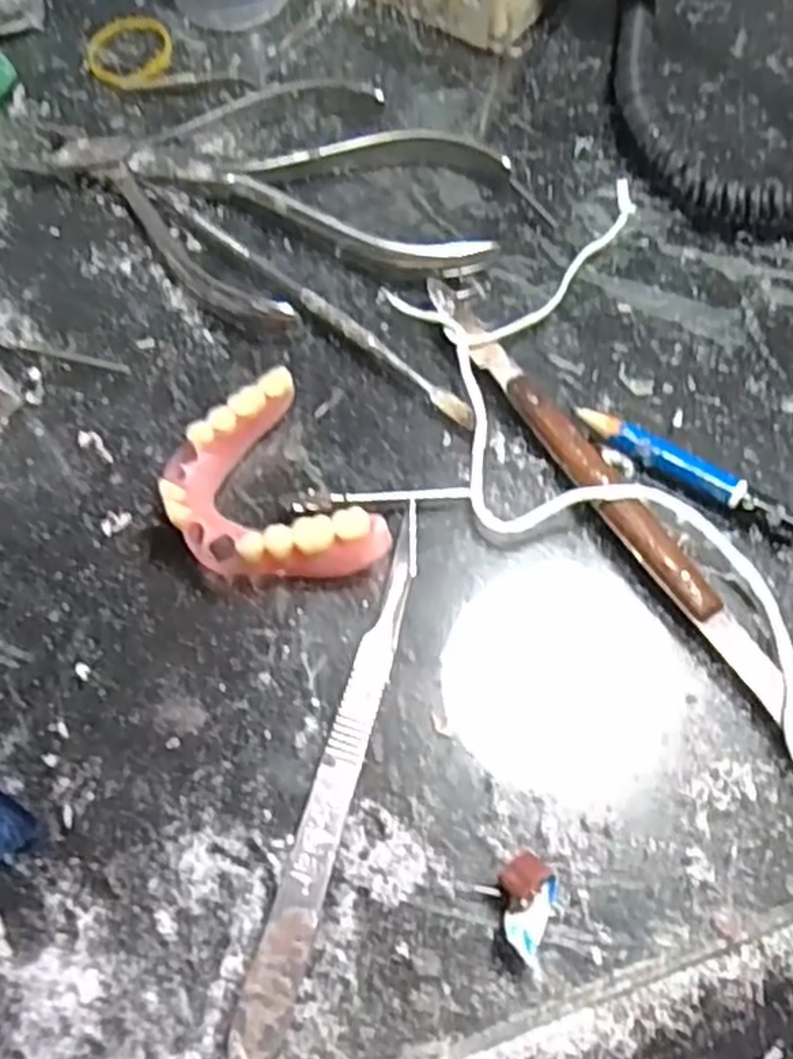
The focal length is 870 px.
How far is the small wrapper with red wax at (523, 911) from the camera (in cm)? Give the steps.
Opposite edges: (530, 851), (530, 970)
Physical span ≈ 2.7 cm
Span in pixels = 970 - 851 = 119 px
Depth = focal length × physical span / span in pixels = 870 × 2.7 / 119 = 19.7 cm
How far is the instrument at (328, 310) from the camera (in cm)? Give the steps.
Opposite edges: (150, 188), (472, 421)
Physical span ≈ 12.3 cm
Span in pixels = √((472 - 150)² + (421 - 188)²) = 397 px
Depth = focal length × physical span / span in pixels = 870 × 12.3 / 397 = 27.0 cm
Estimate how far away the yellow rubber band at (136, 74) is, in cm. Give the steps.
Opposite edges: (85, 52), (172, 52)
Physical span ≈ 3.2 cm
Span in pixels = 172 - 85 = 87 px
Depth = focal length × physical span / span in pixels = 870 × 3.2 / 87 = 32.0 cm
